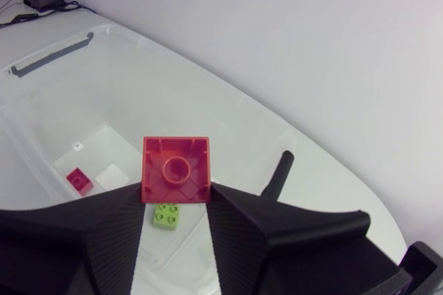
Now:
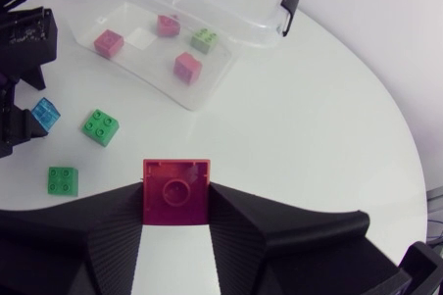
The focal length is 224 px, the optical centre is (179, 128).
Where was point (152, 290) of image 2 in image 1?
out of view
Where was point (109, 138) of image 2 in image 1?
hidden
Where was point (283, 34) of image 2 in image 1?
hidden
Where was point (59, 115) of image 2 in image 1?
hidden
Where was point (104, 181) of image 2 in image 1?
out of view
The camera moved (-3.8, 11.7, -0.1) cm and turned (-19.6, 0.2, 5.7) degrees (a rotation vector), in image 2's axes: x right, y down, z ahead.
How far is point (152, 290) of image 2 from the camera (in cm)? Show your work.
Match in image 1: out of view, so can't triangulate
Estimated depth ≈ 20.0 cm
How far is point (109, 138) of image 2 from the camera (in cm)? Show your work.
Match in image 1: hidden, so can't triangulate
Estimated depth ≈ 25.2 cm
